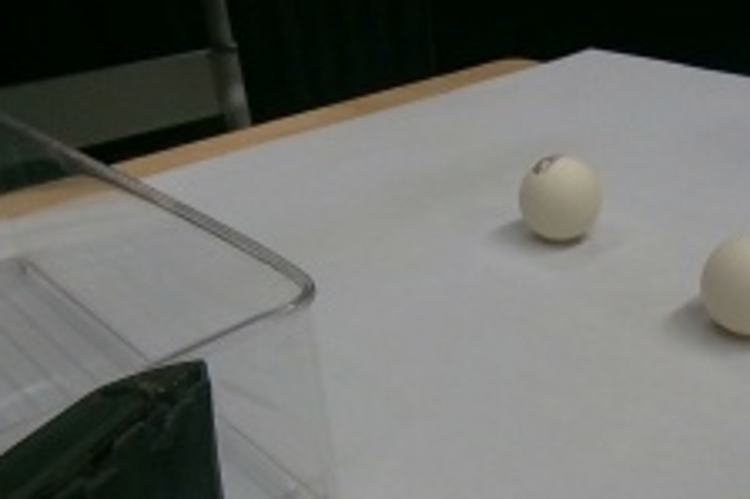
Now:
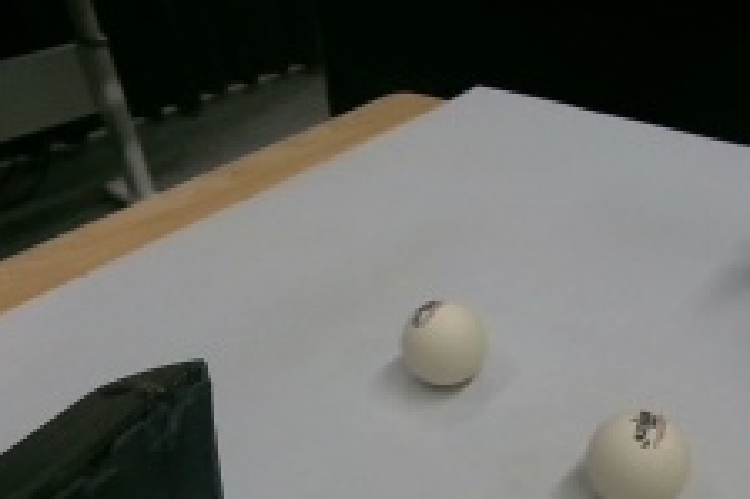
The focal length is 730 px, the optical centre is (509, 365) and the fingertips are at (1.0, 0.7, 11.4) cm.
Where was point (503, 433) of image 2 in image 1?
[616, 278]
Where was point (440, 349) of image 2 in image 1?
[558, 195]
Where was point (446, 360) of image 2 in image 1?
[564, 205]
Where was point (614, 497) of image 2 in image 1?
[728, 317]
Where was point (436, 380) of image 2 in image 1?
[552, 233]
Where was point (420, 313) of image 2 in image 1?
[540, 163]
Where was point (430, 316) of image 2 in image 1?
[550, 165]
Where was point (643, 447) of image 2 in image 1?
out of view
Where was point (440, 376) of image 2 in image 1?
[556, 227]
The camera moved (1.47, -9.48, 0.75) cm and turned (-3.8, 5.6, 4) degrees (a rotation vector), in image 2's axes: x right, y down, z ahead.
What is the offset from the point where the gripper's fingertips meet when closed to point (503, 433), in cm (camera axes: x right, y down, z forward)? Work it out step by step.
Same point in image 1: (616, 278)
Lens distortion: small
With the camera's turn undone = (616, 278) rotated by (3.8, -5.6, -4) degrees = (537, 225)
Parallax in y = 225 - 433 = -208 px
Pixels from centre = 225 - 365 = -140 px
Depth = (focal length * move down - pixels from centre * move ahead) / parallax = (730 * (-9.48) - (-140) * 0.75) / (-208) = (-6920.4 - (-105)) / (-208) = -6815.4 / (-208) = 32.8 cm
Right of the camera = (x - centre x) * depth / focal length = (503 - 509) * 32.8 / 730 = -0.3 cm
Down from the camera = (y - centre y) * depth / focal length = (433 - 365) * 32.8 / 730 = 3.1 cm
From the fingertips = (right, down, depth) - fingertips = (-0.3, 3.1, 32.8) - (1.0, 0.7, 11.4) = (-1.3, 2.4, 21.4) cm
Between the fingers? no
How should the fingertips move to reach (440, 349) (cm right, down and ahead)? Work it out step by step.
Same point in image 1: (558, 195)
Lens distortion: small
With the camera's turn undone = (558, 195) rotated by (3.8, -5.6, -4) degrees = (473, 143)
Parallax in y = 143 - 349 = -206 px
Pixels from centre = 143 - 365 = -222 px
Depth = (focal length * move down - pixels from centre * move ahead) / parallax = (730 * (-9.48) - (-222) * 0.75) / (-206) = (-6920.4 - (-166.5)) / (-206) = -6753.9 / (-206) = 32.8 cm
Right of the camera = (x - centre x) * depth / focal length = (440 - 509) * 32.8 / 730 = -3.1 cm
Down from the camera = (y - centre y) * depth / focal length = (349 - 365) * 32.8 / 730 = -0.7 cm
From the fingertips = (right, down, depth) - fingertips = (-3.1, -0.7, 32.8) - (1.0, 0.7, 11.4) = (-4.1, -1.4, 21.4) cm
Between the fingers? no
